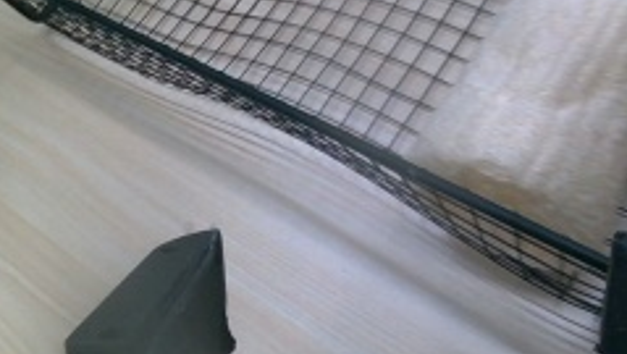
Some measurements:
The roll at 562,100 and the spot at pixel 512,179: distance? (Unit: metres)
0.029 m
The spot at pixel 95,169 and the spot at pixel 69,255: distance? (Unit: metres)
0.047 m
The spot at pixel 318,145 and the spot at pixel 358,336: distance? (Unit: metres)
0.087 m
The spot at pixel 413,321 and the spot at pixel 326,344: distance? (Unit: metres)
0.035 m
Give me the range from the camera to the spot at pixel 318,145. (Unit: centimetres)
25.6 cm
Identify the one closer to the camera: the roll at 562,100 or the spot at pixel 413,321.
The roll at 562,100
